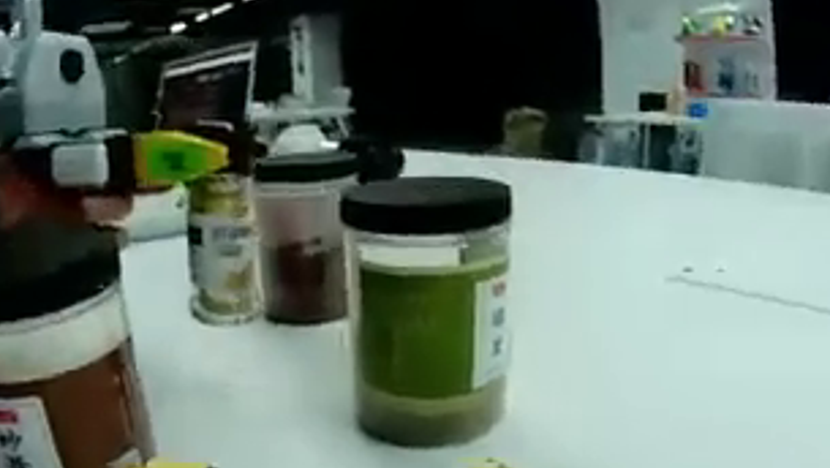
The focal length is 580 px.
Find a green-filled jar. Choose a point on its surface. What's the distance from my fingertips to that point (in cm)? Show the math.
Where the fingertips would meet: at (380, 440), depth: about 12.8 cm
Green-filled jar: at (425, 235), depth: about 24.0 cm
Ahead = object depth - fingertip depth = 24.0 - 12.8 = 11.2 cm
Right of the fingertips: about 2.8 cm
Down from the fingertips: about -4.3 cm
Straight-line distance = sqrt(ahead^2 + right^2 + down^2) = sqrt(11.2^2 + 2.8^2 + (-4.3)^2) = 12.3 cm
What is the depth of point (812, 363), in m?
0.262
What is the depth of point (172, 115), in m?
1.054
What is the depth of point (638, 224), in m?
0.637
